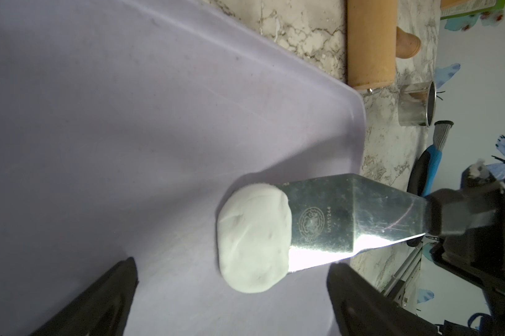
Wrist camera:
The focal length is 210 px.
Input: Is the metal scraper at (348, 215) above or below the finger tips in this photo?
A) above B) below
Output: A) above
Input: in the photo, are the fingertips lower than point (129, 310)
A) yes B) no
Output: B) no
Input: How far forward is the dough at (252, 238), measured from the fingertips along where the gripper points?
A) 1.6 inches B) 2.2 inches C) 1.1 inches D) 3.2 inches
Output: C) 1.1 inches
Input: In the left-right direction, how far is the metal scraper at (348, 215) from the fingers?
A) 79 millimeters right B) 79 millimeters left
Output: A) 79 millimeters right
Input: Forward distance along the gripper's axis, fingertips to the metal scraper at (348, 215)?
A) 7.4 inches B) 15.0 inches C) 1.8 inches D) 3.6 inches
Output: C) 1.8 inches
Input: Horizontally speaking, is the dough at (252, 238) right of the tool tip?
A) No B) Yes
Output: B) Yes
